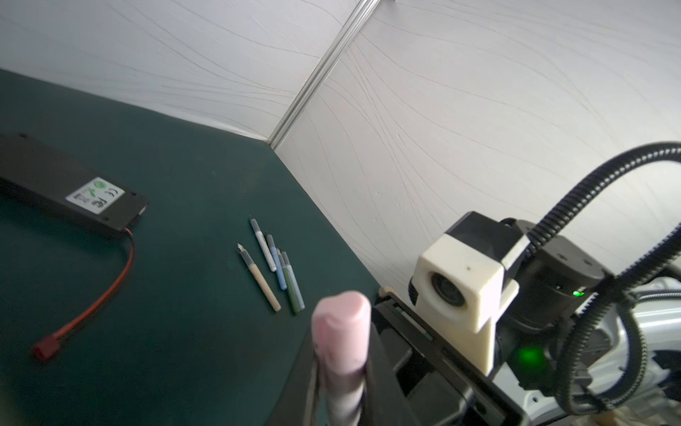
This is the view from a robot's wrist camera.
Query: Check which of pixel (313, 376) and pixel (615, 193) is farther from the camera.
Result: pixel (615, 193)
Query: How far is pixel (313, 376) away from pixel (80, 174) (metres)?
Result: 0.373 meters
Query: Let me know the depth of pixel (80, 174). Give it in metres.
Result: 0.283 meters
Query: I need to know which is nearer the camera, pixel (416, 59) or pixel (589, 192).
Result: pixel (589, 192)
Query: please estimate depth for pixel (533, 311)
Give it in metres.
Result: 0.169 meters
